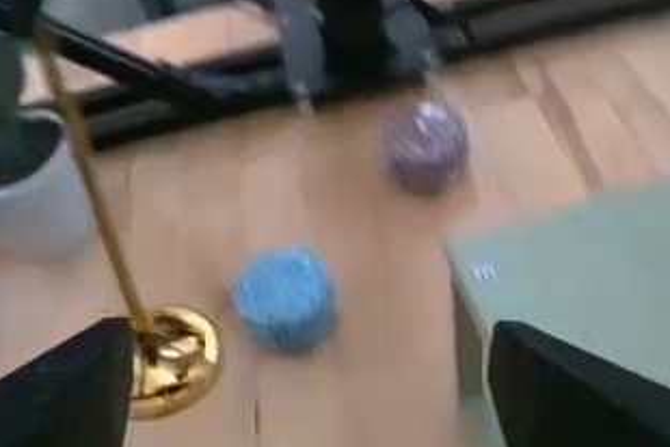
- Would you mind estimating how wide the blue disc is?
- 2.3 inches.
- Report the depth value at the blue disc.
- 16.8 inches.
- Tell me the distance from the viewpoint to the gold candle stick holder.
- 18.0 inches.
